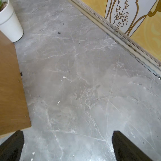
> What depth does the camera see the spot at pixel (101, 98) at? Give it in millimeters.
262
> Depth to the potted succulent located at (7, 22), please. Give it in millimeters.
242
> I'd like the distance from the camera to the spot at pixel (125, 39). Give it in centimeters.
34
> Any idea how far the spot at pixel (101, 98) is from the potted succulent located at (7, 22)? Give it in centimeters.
33
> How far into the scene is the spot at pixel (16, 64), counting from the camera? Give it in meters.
0.27
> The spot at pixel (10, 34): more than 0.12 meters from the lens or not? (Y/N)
Y
